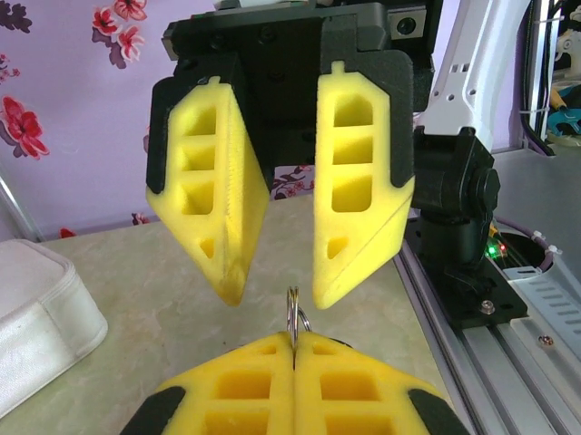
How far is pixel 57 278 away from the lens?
1.241ft

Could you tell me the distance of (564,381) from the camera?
0.868ft

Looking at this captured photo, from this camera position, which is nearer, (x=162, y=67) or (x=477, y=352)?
(x=477, y=352)

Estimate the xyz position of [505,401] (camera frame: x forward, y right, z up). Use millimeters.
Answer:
(262, 159, -137)

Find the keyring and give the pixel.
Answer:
(295, 319)

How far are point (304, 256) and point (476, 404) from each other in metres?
0.27

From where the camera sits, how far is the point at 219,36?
11.6 centimetres

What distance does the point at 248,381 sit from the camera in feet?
0.24

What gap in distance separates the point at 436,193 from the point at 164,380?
0.31m

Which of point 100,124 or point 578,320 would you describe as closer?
point 578,320

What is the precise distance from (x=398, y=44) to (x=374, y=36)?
0.088 feet

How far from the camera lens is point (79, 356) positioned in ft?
1.27

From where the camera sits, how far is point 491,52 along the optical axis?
1.042ft

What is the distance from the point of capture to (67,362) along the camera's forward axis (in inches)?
14.85

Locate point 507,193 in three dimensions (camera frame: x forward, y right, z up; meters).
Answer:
(0.522, 0.319, 0.035)

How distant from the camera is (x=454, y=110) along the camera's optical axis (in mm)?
326

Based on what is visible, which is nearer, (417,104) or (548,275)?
(417,104)

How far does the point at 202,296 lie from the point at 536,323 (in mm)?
357
